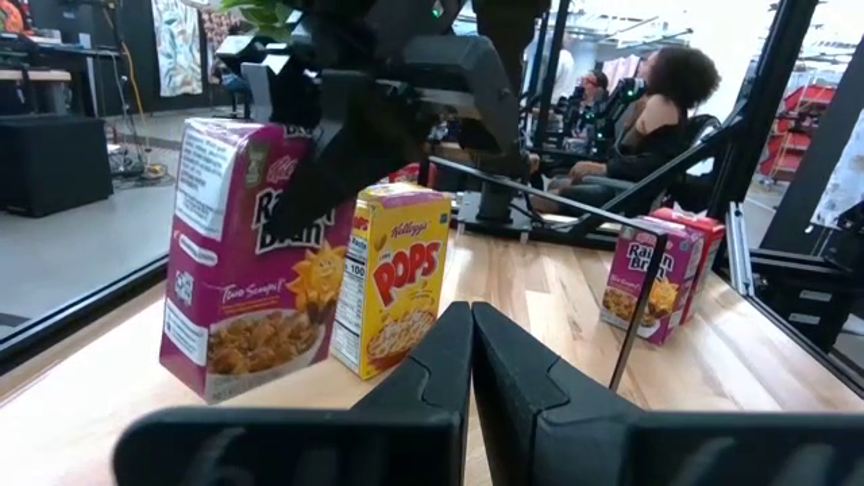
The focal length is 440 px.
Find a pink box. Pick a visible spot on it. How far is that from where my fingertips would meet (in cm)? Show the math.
Where the fingertips would meet: at (475, 323), depth ≈ 11.0 cm
Pink box: at (253, 282), depth ≈ 20.1 cm
Forward = object depth - fingertip depth = 20.1 - 11.0 = 9.1 cm
Right of the fingertips ≈ -9.4 cm
Down from the fingertips ≈ -0.3 cm
Straight-line distance = √(forward² + right² + down²) = √(9.1² + (-9.4)² + (-0.3)²) = 13.1 cm
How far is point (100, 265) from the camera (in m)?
2.330
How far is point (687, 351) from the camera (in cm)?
48.3
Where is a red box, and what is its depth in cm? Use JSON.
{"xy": [709, 227], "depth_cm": 49.5}
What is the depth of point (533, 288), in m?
0.597
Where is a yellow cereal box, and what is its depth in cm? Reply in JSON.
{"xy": [397, 247], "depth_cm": 29.0}
